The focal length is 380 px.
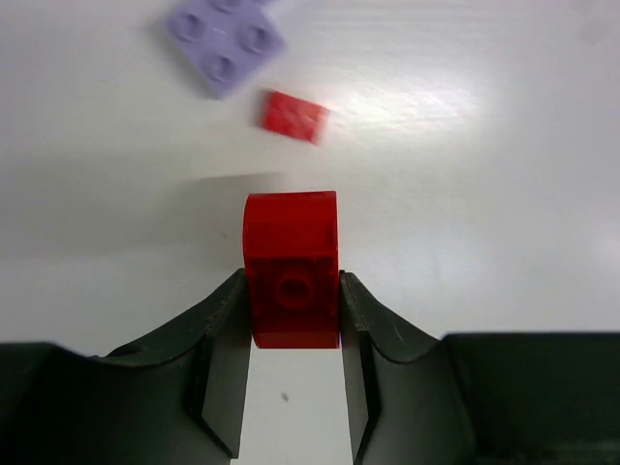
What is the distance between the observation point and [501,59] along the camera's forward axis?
0.17 m

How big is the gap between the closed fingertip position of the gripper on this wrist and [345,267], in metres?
0.05

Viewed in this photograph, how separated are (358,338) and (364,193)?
0.11 m

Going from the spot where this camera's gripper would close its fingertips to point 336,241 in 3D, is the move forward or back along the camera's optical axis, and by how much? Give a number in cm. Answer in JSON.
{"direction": "back", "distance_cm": 2.4}

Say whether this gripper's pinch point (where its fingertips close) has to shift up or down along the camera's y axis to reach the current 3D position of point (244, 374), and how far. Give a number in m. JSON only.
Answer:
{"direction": "down", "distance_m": 0.027}

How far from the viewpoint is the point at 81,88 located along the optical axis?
0.468 ft

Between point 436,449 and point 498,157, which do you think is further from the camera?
point 498,157

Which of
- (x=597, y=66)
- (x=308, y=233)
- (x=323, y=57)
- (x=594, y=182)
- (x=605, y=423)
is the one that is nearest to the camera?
(x=605, y=423)

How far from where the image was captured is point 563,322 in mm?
239

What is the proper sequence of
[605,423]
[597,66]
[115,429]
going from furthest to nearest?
[597,66] > [115,429] > [605,423]

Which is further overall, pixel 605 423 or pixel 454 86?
pixel 454 86

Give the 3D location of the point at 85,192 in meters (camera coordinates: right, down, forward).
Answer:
(-0.094, -0.017, 0.154)

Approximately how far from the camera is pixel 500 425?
3.1cm

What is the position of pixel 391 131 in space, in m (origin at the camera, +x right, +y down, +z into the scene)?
(0.036, -0.047, 0.175)

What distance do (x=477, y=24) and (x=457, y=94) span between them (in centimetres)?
3.0

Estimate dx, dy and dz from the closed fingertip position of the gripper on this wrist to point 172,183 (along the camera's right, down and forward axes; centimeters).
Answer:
(-5.3, -4.0, 1.2)

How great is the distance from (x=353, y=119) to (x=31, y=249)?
14.7 cm

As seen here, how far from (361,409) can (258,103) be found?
0.12 metres

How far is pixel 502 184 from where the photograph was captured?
0.20 meters

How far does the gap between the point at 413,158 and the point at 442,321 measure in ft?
0.32

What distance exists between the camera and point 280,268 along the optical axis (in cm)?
12.7

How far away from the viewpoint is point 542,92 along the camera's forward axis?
0.18 meters

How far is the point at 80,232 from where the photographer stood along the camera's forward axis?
0.16 meters

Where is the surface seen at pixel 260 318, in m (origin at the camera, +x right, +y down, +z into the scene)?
(-0.019, 0.030, 0.133)

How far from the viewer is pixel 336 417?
0.22m

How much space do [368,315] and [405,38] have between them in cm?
12.6

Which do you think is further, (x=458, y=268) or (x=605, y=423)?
(x=458, y=268)
